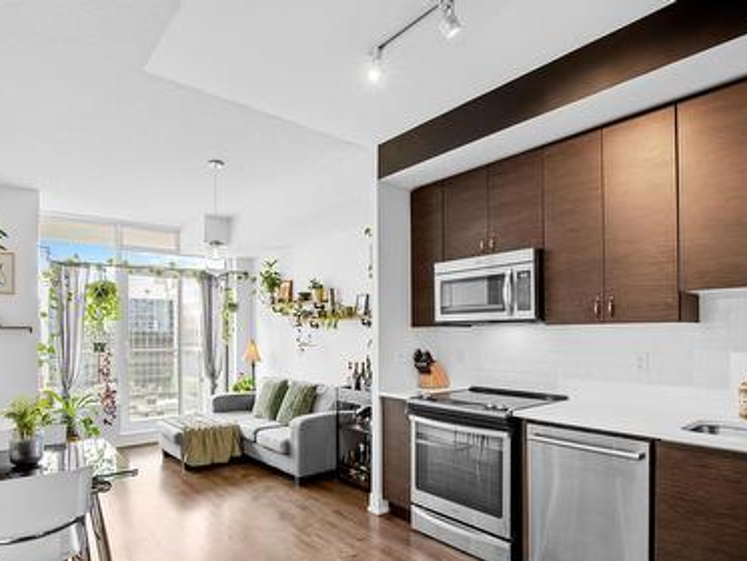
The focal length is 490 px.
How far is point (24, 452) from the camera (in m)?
2.30
